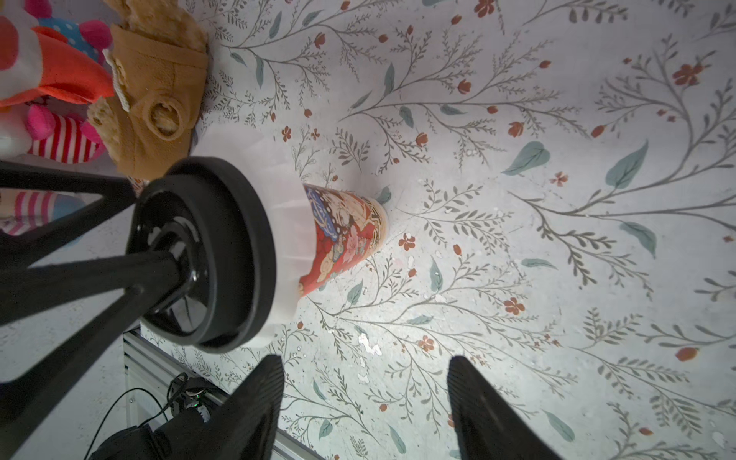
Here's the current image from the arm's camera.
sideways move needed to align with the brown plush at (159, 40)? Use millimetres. 261 to the left
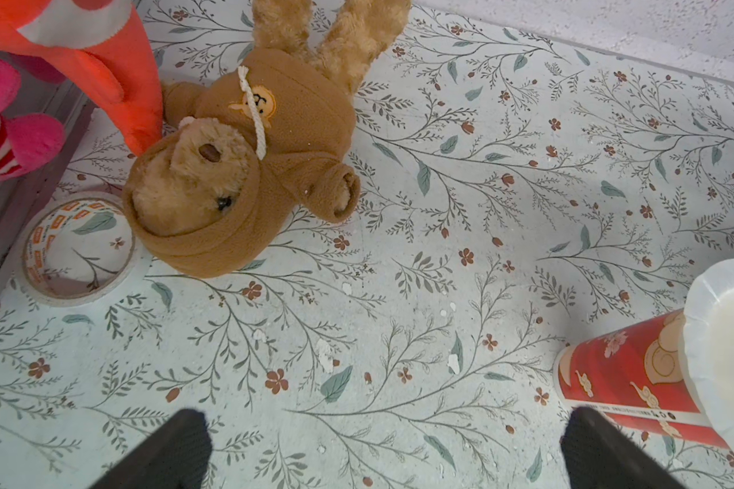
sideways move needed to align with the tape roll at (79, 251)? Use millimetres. 268 to the left
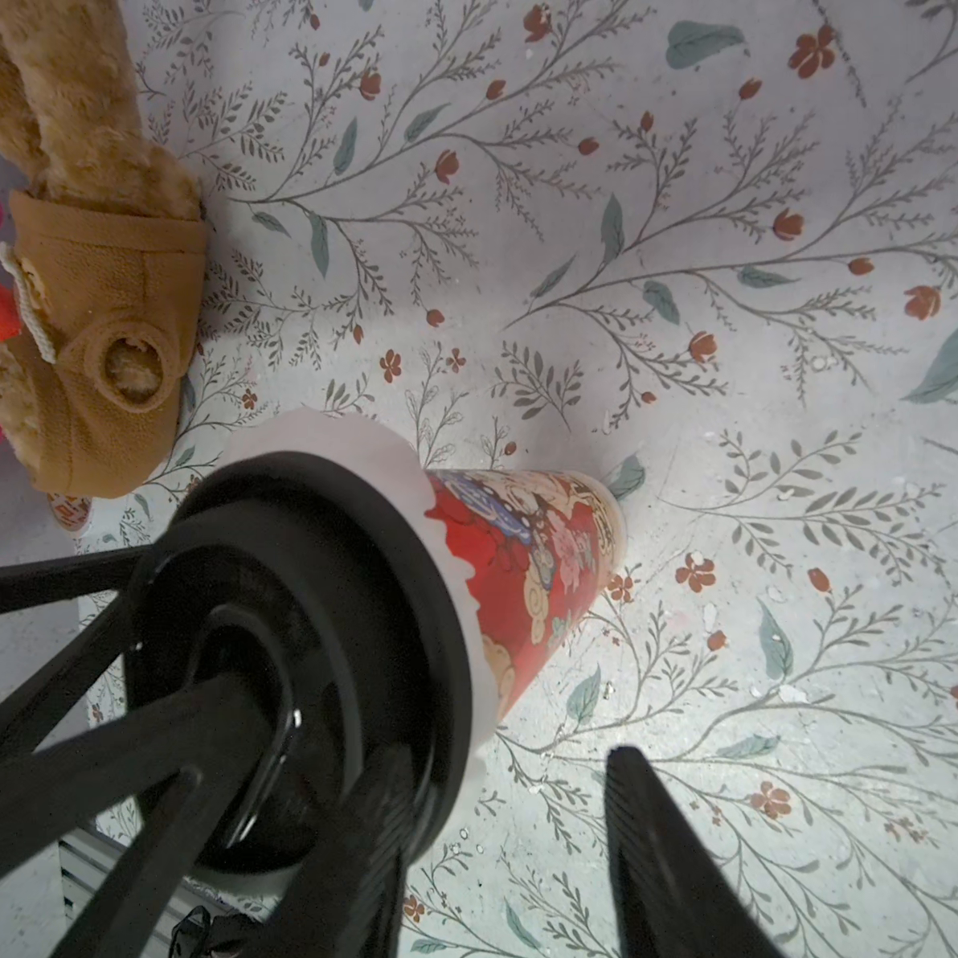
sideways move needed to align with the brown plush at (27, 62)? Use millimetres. 256 to the left
